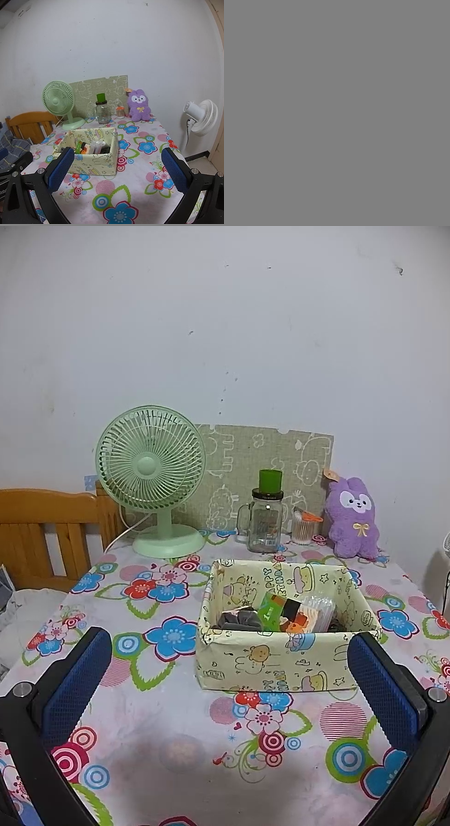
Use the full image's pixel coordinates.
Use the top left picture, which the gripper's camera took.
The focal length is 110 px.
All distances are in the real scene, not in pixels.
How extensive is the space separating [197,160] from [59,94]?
1623 millimetres

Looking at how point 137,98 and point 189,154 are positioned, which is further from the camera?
point 189,154

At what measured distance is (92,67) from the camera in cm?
69.5

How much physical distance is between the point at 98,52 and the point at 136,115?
498mm

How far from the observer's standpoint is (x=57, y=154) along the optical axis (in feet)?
0.906

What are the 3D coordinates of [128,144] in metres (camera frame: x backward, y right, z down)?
(-0.436, 0.071, 0.141)

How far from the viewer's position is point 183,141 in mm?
852

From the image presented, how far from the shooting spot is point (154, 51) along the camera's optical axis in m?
0.627

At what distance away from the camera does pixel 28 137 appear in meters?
0.895

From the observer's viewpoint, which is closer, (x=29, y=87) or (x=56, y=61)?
(x=56, y=61)

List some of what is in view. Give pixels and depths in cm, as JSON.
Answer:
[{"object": "flowered tablecloth", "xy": [135, 172], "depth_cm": 29.2}, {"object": "pale yellow fabric storage box", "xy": [98, 161], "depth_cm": 26.9}, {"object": "purple plush rabbit", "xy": [140, 105], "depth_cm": 63.7}, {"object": "white floor fan", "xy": [201, 117], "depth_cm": 55.2}]

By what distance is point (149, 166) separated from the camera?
0.304 meters

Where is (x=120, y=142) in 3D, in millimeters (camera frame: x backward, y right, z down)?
(-466, 36, 137)

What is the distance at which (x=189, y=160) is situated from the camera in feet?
3.175

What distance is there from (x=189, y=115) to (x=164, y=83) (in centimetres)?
29.6

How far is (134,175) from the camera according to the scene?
281mm

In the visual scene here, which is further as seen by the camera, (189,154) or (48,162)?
(189,154)

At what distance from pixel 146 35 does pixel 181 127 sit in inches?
32.61
